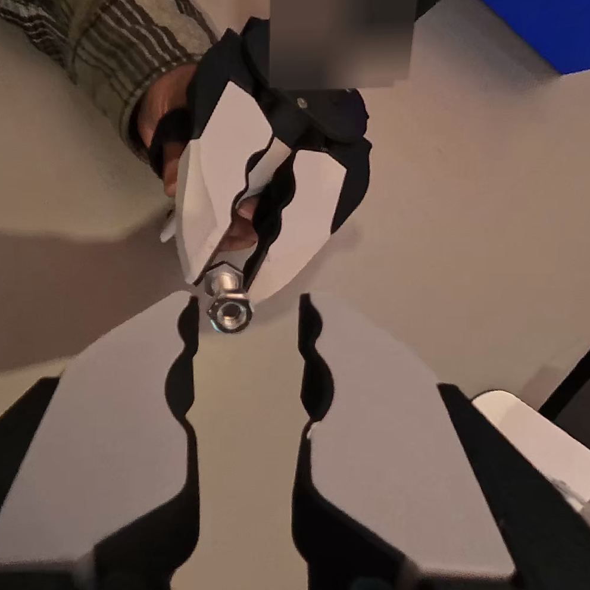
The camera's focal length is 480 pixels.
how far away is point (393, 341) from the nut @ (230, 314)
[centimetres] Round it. The distance is about 6cm.
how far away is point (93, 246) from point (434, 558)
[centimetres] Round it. The distance is about 35cm.
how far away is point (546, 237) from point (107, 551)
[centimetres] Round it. The distance is about 44cm.
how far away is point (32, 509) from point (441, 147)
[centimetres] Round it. The distance is about 39cm.
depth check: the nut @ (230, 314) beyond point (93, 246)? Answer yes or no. No.
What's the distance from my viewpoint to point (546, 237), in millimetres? The camera is 429mm from point (546, 237).
